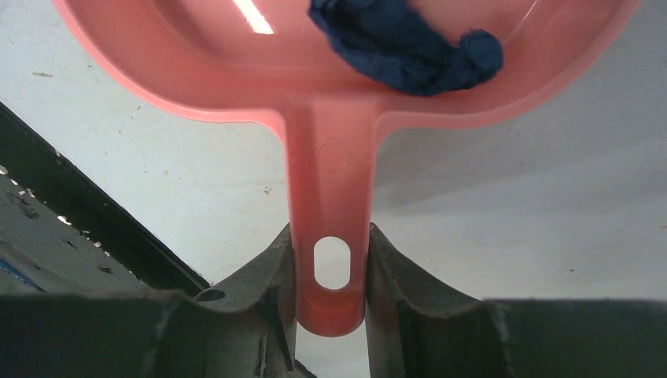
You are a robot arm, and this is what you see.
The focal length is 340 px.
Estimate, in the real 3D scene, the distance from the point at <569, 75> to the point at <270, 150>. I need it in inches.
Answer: 4.1 in
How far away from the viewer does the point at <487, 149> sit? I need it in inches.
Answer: 5.3 in
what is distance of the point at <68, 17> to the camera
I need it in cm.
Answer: 8.4 cm
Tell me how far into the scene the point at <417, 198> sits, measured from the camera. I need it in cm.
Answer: 15.3 cm
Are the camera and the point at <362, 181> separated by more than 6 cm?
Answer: Yes
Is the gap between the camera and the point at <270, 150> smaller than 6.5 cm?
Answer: No
